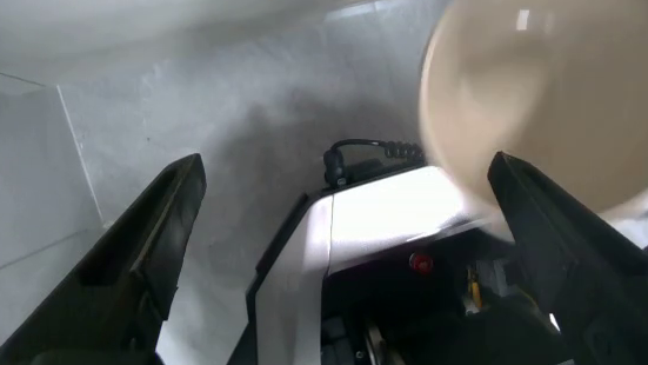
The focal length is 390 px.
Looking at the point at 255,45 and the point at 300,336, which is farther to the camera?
the point at 255,45

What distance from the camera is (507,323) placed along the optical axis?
495 millimetres

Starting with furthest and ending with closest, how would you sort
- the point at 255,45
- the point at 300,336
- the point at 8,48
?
1. the point at 255,45
2. the point at 300,336
3. the point at 8,48

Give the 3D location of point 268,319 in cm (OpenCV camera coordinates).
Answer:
(-7.0, 16.9, 47.1)

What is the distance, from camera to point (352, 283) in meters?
0.492

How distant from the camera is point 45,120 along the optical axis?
22.01 inches

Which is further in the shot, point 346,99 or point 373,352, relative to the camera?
point 346,99

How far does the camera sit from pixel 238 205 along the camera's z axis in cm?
67.9

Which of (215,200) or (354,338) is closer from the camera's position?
(354,338)

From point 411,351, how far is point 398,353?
0.71 inches

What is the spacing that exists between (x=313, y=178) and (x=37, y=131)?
425 millimetres

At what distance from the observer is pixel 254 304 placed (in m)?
0.478

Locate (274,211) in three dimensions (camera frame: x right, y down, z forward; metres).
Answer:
(-0.092, 0.052, 0.691)

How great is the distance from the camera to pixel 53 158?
564 mm

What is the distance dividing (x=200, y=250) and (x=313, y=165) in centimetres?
25.1

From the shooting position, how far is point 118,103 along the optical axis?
0.625 meters

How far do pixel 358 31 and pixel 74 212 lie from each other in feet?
1.821

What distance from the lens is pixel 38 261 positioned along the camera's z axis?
19.02 inches

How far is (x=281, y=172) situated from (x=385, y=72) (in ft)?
0.855

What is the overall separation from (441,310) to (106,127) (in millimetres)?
596

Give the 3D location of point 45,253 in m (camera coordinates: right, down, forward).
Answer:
(-0.372, 0.095, 0.499)

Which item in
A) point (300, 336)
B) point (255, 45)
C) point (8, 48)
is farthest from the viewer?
point (255, 45)

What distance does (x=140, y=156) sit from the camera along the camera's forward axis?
0.641 meters
